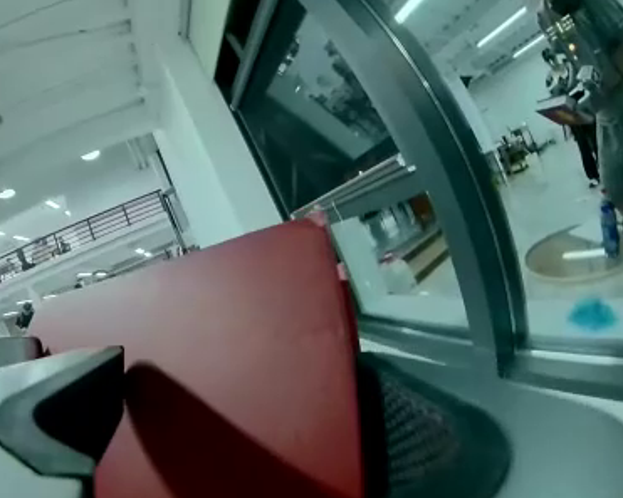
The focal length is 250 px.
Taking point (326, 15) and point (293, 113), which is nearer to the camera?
point (326, 15)

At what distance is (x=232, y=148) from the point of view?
1.326m

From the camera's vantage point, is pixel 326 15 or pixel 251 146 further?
pixel 251 146

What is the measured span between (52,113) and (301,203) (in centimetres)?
234.0

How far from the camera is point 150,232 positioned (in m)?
6.524

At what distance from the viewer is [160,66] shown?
4.131 ft

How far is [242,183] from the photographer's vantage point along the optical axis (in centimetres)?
133.8

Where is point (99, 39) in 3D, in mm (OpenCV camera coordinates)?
(-1386, -1537, 1032)

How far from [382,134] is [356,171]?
19.4cm

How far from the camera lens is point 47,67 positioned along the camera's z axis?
893 millimetres

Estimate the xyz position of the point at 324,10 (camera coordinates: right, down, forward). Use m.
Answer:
(0.088, -0.680, 0.582)

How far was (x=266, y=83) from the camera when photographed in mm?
1052

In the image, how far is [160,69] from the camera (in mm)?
1305

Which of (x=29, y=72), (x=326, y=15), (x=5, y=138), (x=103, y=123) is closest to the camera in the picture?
(x=326, y=15)

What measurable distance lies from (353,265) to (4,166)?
334.8 centimetres

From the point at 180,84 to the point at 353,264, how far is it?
1540 mm

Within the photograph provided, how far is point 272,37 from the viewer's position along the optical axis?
85.1 centimetres

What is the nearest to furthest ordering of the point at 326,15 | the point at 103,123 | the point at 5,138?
the point at 326,15
the point at 5,138
the point at 103,123

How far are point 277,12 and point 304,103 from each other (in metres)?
0.375

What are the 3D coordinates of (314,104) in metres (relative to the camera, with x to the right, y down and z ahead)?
(0.037, -0.559, 0.925)

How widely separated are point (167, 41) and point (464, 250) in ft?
6.456

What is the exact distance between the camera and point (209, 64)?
1.188 m

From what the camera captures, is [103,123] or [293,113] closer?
[293,113]
